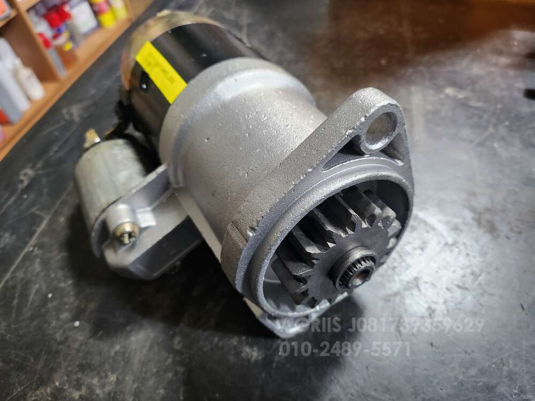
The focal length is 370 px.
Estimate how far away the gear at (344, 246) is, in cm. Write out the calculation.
Opposite edges: (284, 288), (392, 209)
Physical size ≈ 5.0 cm
Size in the image = sqrt((392 - 284)^2 + (288 - 209)^2) = 134 px
Depth = focal length * physical size / size in the image = 370 * 5.0 / 134 = 13.8 cm
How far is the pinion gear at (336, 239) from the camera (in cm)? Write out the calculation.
Opposite edges: (285, 288), (392, 209)
Physical size ≈ 5.0 cm
Size in the image = sqrt((392 - 285)^2 + (288 - 209)^2) = 133 px
Depth = focal length * physical size / size in the image = 370 * 5.0 / 133 = 13.9 cm
